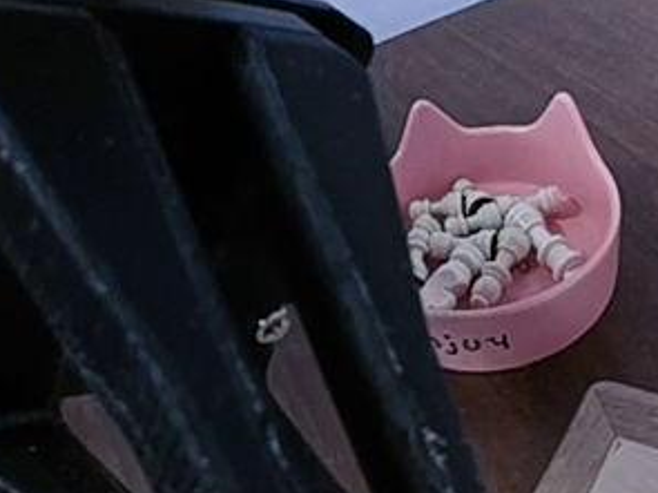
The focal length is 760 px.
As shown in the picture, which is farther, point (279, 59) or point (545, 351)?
point (545, 351)

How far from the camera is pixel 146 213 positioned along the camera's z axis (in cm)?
6.8

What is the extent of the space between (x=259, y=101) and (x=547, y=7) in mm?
511

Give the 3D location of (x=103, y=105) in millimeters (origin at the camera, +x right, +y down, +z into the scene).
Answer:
(-23, -14, 73)

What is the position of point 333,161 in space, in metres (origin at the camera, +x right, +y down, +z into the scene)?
(0.001, -0.010, 0.090)

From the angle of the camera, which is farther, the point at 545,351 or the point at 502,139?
the point at 502,139

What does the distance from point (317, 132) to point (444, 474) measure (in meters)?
0.043

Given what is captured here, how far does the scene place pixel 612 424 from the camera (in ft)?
0.830

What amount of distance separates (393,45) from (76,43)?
1.679 feet

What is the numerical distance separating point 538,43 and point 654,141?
0.475 ft

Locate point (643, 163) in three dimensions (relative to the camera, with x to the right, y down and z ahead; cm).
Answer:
(17.0, -4.5, 38.5)

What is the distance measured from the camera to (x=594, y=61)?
47.2cm

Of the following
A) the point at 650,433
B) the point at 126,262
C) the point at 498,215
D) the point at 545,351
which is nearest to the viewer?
the point at 126,262

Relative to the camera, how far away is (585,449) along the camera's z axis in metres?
0.249

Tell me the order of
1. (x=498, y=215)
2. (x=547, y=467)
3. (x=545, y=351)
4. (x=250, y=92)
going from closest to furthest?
(x=250, y=92), (x=547, y=467), (x=545, y=351), (x=498, y=215)

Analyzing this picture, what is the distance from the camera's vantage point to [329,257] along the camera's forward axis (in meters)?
0.082

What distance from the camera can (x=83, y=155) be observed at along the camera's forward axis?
0.068 metres

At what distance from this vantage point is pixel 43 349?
0.291 ft

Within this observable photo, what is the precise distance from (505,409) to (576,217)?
0.108 m

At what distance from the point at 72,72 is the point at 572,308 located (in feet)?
0.857

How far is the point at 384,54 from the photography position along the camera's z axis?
55.7 centimetres

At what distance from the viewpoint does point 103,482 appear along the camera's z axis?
3.27 inches

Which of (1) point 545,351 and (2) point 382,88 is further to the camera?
(2) point 382,88
